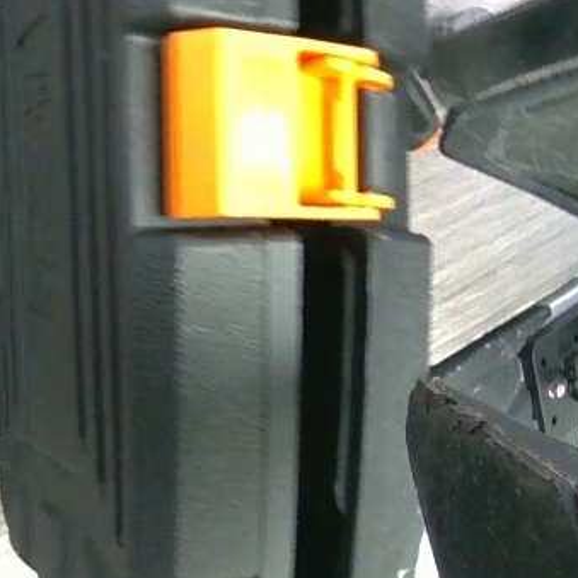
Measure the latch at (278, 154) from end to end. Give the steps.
True span: about 3.7 cm
Edge pixels: (278, 34), (278, 220)
Apparent span = 220 - 34 = 186 px
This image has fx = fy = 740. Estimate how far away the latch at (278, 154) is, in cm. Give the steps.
Depth = focal length * true span / apparent span = 740 * 3.7 / 186 = 14.7 cm
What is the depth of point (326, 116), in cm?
15.9
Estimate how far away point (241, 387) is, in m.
0.151
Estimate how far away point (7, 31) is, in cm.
19.1
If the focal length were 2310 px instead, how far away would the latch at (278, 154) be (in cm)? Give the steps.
Depth = focal length * true span / apparent span = 2310 * 3.7 / 186 = 46.0 cm
